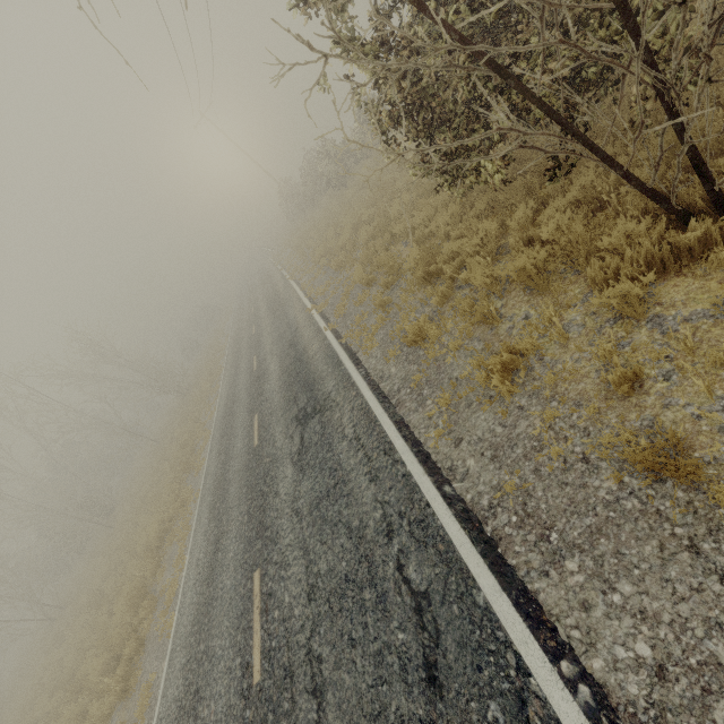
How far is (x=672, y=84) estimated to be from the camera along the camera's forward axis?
105 inches

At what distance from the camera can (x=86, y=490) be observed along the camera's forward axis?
111 ft

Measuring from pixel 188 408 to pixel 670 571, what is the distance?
89.5 ft

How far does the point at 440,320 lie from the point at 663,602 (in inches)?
189

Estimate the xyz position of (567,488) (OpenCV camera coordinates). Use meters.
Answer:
(1.97, 1.21, 3.47)

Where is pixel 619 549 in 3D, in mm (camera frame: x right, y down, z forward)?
(2073, 1508, 2916)

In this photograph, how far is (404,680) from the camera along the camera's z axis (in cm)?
347

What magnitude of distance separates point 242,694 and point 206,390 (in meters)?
21.3

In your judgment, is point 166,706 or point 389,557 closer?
point 389,557

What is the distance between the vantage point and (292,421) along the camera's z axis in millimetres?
9109

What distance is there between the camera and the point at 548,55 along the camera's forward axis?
4.48 meters

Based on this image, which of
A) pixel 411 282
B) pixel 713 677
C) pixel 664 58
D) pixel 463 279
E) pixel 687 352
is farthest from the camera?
pixel 411 282

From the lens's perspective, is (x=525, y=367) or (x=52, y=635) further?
(x=52, y=635)

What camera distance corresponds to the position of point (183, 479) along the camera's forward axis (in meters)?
16.0

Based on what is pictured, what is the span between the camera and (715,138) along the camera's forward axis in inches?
164

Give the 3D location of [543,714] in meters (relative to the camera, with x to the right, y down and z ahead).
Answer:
(1.31, 2.55, 2.62)

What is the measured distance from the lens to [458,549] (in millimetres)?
3830

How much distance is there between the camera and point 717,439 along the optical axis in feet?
9.20

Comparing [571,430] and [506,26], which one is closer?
[571,430]

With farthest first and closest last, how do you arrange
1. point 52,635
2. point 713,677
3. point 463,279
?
point 52,635 → point 463,279 → point 713,677

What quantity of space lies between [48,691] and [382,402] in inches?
754

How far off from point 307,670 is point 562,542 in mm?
3476
